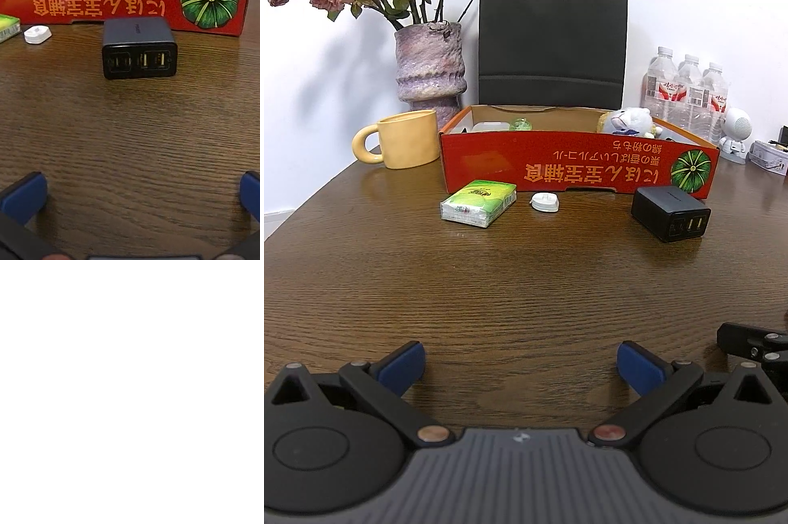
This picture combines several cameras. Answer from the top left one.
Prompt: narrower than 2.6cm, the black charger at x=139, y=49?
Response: No

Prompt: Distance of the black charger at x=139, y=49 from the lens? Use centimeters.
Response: Approximately 22.3cm.

